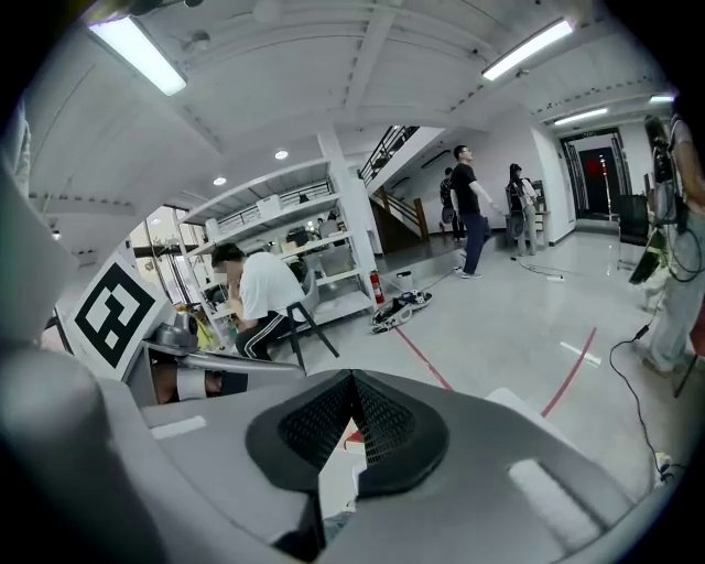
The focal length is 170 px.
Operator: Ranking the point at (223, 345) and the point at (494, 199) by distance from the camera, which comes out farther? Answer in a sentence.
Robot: The point at (494, 199), it's more distant.
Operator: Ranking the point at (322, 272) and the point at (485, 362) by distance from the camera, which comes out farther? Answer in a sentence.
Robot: The point at (322, 272), it's more distant.
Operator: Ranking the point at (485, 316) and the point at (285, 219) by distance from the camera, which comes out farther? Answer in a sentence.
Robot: The point at (285, 219), it's more distant.
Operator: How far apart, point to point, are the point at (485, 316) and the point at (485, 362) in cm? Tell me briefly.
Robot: About 56 centimetres apart.
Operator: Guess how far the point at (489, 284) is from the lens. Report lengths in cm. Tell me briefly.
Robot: 171 centimetres from the camera.
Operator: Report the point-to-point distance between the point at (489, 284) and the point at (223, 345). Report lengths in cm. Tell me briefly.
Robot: Somewhere around 334 centimetres.
